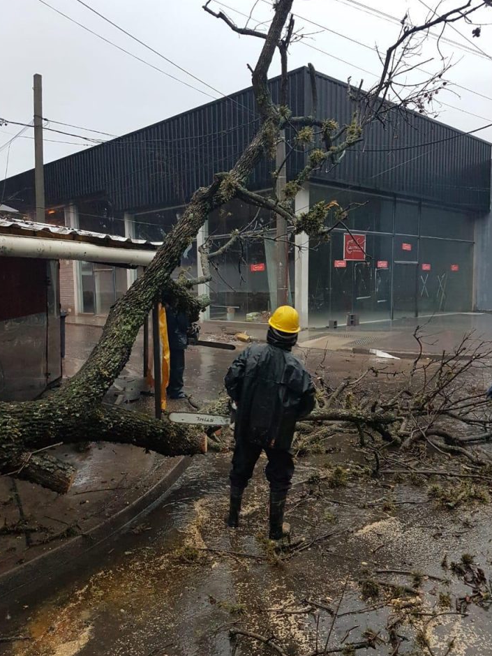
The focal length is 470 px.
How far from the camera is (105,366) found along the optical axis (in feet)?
12.5

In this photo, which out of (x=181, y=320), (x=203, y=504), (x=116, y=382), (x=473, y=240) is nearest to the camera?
(x=203, y=504)

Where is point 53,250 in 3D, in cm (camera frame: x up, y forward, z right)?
(77, 470, -191)

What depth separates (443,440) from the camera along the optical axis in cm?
545

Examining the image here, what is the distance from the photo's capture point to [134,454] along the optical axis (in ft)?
16.9

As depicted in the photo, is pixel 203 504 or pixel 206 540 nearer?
pixel 206 540

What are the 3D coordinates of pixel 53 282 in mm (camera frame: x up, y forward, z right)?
(686, 7124, -2885)

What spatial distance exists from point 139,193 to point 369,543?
60.4ft

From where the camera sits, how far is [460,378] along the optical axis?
895 centimetres

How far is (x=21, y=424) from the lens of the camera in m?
3.00

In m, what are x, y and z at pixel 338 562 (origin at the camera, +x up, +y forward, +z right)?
(-1.57, 3.19, 0.62)

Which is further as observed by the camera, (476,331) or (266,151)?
(476,331)

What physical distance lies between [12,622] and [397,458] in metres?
3.64

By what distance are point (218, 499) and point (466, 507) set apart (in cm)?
209

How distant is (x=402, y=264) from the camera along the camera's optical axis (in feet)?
61.9

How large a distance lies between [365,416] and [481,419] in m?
2.45

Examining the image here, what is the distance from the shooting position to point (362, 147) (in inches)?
634

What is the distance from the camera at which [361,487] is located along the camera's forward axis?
4.38m

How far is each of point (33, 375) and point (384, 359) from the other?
7668 mm

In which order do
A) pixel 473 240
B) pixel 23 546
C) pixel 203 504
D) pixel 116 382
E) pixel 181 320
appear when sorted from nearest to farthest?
pixel 23 546 < pixel 203 504 < pixel 181 320 < pixel 116 382 < pixel 473 240

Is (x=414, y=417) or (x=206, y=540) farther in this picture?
(x=414, y=417)

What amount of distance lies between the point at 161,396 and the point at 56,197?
20489mm

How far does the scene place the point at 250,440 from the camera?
339cm
